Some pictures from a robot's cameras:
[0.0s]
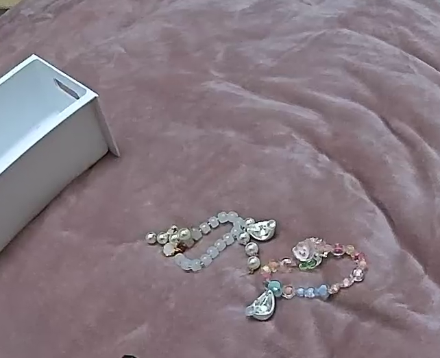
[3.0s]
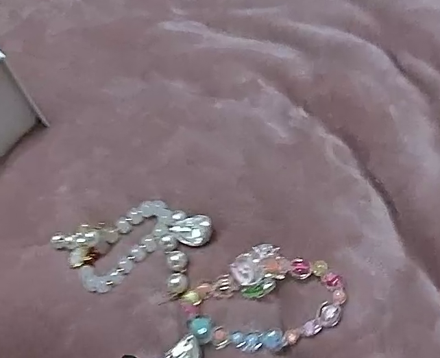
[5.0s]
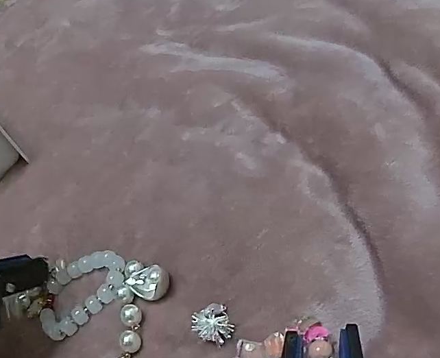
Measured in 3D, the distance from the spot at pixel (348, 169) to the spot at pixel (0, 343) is 248mm.
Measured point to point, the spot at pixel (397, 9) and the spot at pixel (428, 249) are 214mm apart.
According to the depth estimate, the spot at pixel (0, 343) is 241mm from the camera.
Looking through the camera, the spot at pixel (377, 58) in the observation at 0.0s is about 542mm away.
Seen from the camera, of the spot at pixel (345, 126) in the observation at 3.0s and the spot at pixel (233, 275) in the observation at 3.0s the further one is the spot at pixel (345, 126) in the observation at 3.0s.
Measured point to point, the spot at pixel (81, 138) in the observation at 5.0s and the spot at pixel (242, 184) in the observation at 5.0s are 182mm apart.
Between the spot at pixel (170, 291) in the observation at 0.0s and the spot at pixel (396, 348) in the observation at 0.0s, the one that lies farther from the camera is the spot at pixel (170, 291) in the observation at 0.0s.
